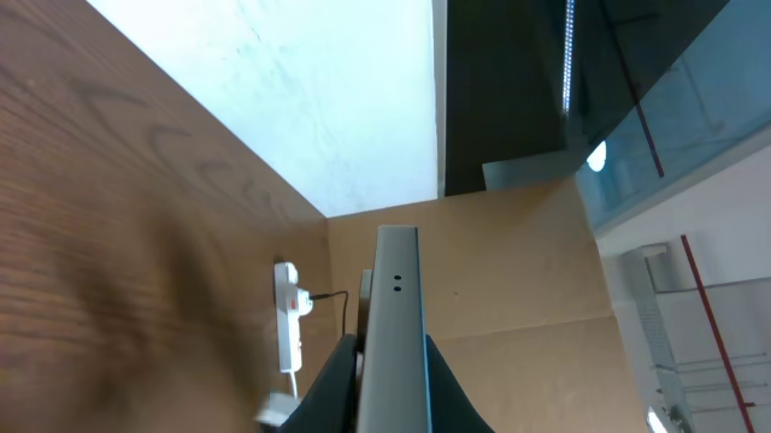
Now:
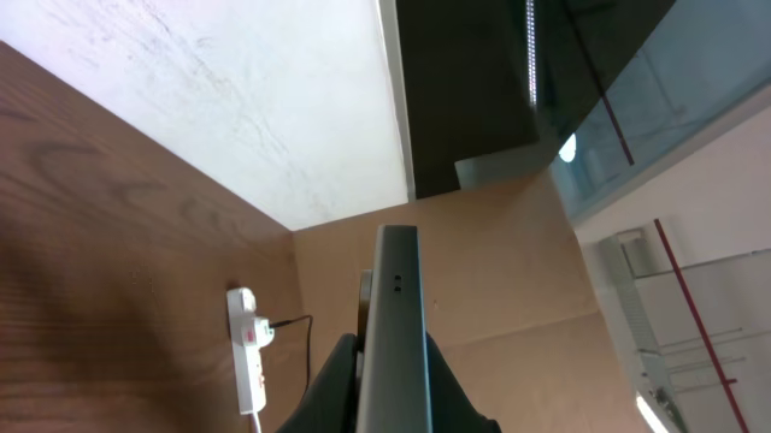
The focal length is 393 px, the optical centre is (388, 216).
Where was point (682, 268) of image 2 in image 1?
[706, 286]
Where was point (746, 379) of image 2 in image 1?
[763, 405]
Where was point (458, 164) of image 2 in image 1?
[486, 166]
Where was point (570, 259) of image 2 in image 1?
[588, 263]
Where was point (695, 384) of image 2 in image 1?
[712, 405]
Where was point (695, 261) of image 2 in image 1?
[723, 281]
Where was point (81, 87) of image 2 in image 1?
[179, 80]
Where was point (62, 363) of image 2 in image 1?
[162, 302]
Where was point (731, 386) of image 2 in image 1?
[749, 410]
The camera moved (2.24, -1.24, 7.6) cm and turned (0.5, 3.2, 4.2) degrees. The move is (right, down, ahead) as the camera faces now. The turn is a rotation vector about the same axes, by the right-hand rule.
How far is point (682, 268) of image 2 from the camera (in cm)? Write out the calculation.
In image 1: (706, 286)
Lens distortion: small
With the camera's turn undone = (706, 286) rotated by (-0.5, -3.2, -4.2) degrees = (676, 265)
Shift in x = 676 - 682 = -6 px, too small to triangulate
Estimated depth ≈ 269.8 cm
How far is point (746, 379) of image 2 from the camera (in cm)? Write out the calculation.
In image 1: (763, 405)
Lens distortion: small
With the camera's turn undone = (763, 405) rotated by (-0.5, -3.2, -4.2) degrees = (737, 374)
Shift in x = 737 - 746 = -9 px, too small to triangulate
Estimated depth ≈ 248.4 cm
